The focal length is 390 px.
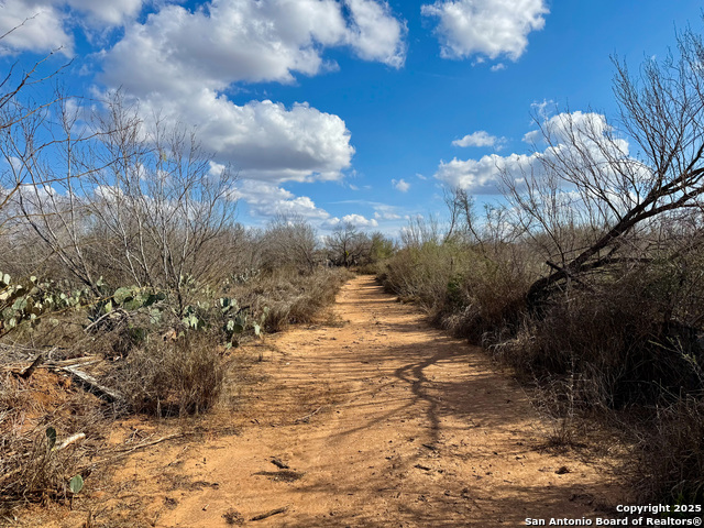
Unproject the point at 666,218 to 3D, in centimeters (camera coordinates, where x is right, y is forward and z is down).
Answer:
(387, 486, -56)

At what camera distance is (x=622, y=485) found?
8.96ft

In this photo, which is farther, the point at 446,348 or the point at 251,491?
the point at 446,348

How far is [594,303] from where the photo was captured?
4953mm

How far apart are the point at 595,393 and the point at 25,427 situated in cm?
522

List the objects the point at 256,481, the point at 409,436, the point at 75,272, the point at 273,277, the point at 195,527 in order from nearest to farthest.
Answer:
the point at 195,527, the point at 256,481, the point at 409,436, the point at 75,272, the point at 273,277

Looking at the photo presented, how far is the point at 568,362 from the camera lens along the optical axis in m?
4.71

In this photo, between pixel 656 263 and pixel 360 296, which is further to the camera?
pixel 360 296

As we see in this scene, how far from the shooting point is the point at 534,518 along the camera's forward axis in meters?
2.53

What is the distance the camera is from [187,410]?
438 centimetres

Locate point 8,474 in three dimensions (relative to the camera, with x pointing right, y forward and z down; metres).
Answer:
(-2.20, 2.53, 1.35)

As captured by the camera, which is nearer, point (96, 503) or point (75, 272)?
point (96, 503)

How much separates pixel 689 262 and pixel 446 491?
11.6ft

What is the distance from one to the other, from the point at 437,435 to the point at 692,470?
1.97 metres

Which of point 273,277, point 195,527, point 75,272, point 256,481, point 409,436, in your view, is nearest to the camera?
point 195,527

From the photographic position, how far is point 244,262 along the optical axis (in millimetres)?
15758

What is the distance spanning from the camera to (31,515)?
2510mm

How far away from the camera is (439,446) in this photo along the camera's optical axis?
11.8 feet

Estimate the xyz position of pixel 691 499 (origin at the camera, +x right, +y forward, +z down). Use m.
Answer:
(1.90, 2.21, 1.32)

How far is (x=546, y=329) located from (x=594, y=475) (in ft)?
9.13

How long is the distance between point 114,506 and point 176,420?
4.94 feet

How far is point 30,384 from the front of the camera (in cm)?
375

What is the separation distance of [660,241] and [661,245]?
110mm
